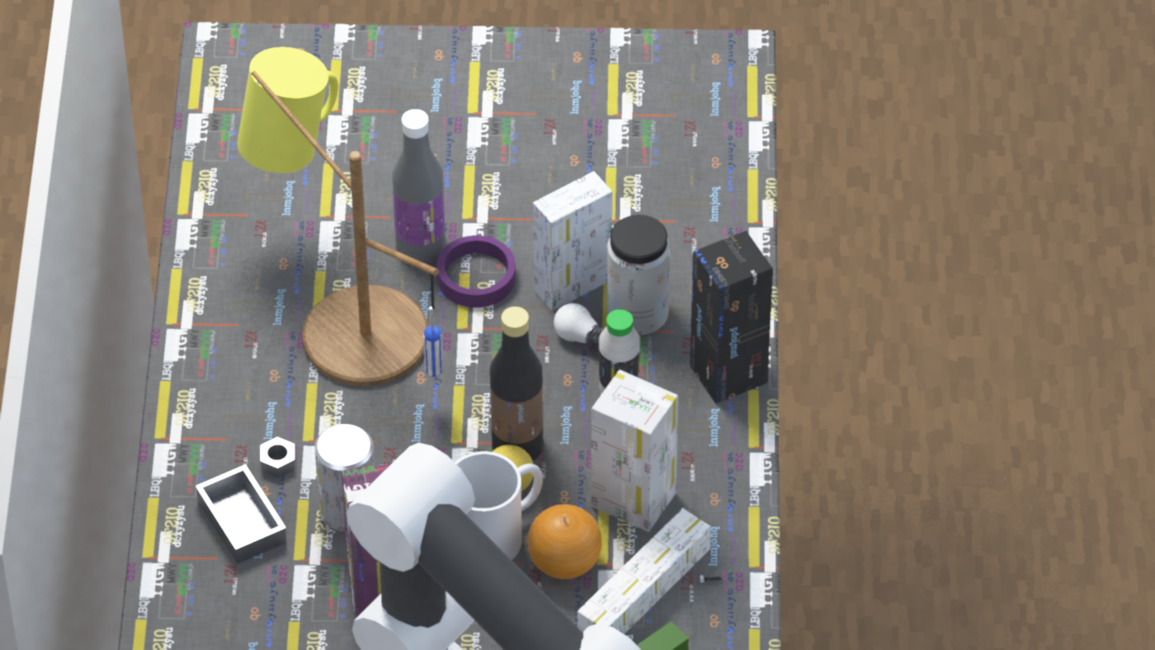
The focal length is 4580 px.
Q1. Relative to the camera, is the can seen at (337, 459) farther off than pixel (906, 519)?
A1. no

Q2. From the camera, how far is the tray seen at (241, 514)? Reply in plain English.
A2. Approximately 5.23 meters.

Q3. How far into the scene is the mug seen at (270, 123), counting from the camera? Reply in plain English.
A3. Maybe 5.27 meters.

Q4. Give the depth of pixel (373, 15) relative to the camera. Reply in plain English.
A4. Pixel (373, 15) sits about 7.02 meters away.

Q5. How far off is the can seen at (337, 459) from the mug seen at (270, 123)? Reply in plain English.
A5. Looks like 0.42 meters.

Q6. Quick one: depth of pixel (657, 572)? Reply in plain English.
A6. 5.13 meters.

